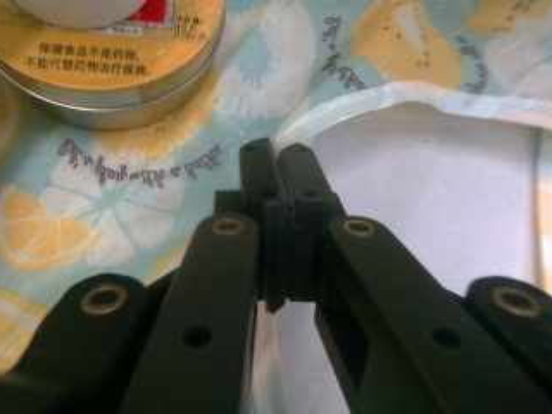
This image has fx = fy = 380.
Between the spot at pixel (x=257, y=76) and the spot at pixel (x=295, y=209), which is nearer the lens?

the spot at pixel (x=295, y=209)

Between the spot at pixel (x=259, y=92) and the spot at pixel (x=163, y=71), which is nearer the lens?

the spot at pixel (x=163, y=71)

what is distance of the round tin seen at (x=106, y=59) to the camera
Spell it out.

nine centimetres

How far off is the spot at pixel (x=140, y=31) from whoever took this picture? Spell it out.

ten centimetres

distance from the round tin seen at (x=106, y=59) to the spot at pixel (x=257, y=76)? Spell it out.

five centimetres

